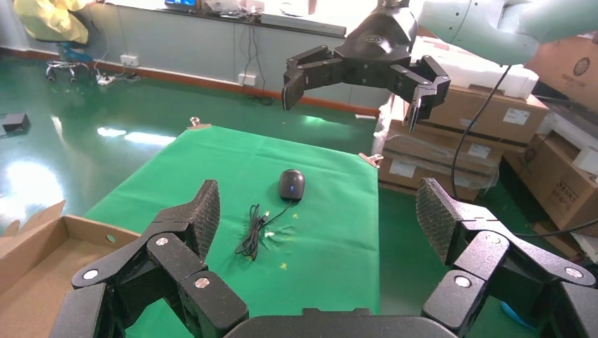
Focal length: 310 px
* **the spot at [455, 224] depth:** 12 centimeters
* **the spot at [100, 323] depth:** 8 centimeters
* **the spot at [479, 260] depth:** 9 centimeters
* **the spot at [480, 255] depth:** 10 centimeters
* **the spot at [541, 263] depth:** 9 centimeters
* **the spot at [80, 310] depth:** 8 centimeters
